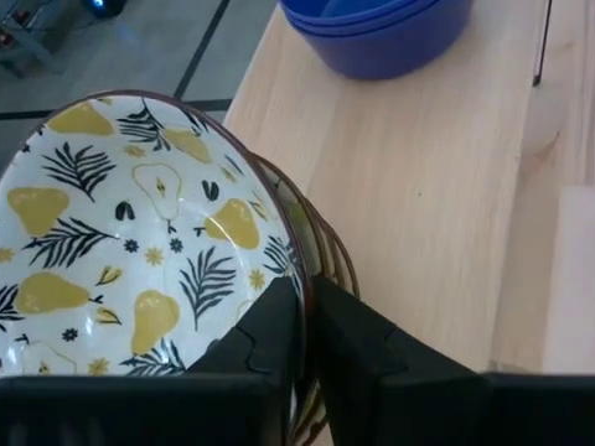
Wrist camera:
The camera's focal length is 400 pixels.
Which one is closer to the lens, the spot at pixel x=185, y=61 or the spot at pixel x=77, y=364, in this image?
The spot at pixel x=77, y=364

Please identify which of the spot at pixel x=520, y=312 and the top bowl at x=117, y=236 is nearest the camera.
The top bowl at x=117, y=236

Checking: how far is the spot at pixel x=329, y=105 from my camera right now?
27.3 centimeters

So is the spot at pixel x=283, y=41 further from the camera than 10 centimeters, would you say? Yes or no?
Yes

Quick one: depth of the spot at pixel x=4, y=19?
297.7 centimeters

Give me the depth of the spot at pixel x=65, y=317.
14.3 centimeters

